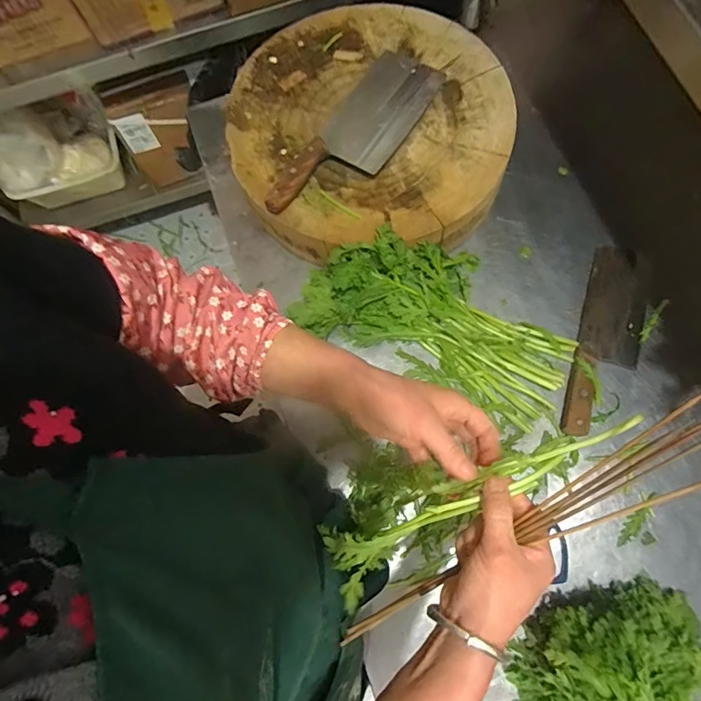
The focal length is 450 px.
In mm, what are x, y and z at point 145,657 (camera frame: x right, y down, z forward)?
(-91, 137, 201)

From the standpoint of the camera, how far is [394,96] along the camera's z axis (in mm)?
649

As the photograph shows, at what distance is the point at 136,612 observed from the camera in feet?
0.673

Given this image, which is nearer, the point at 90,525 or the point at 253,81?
the point at 90,525

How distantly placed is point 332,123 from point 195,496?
1.900 feet

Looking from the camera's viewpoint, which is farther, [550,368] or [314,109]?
[314,109]

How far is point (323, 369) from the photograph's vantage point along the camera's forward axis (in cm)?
38.0

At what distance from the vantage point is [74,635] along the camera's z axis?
0.627ft

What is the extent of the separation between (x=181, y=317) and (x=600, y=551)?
0.552 m

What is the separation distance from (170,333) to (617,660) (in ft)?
1.668

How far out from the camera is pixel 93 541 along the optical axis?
0.671 feet

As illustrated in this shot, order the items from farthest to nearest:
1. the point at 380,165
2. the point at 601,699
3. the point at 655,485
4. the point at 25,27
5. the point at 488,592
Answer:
the point at 25,27 > the point at 380,165 > the point at 655,485 > the point at 601,699 > the point at 488,592

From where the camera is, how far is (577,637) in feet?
1.429

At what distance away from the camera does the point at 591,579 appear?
518 millimetres

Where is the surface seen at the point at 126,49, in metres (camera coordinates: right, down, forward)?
(-0.505, -0.682, 1.080)

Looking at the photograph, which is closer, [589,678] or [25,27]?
[589,678]

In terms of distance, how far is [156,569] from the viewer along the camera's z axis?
0.717 feet

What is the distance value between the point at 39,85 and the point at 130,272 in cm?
107.8

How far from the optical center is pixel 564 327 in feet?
1.996

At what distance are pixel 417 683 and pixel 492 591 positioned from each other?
0.086 m

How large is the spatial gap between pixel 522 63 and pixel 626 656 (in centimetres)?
88.2

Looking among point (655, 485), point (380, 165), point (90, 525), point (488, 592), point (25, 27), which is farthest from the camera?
point (25, 27)

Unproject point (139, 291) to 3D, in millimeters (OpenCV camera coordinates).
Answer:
(-158, -43, 351)
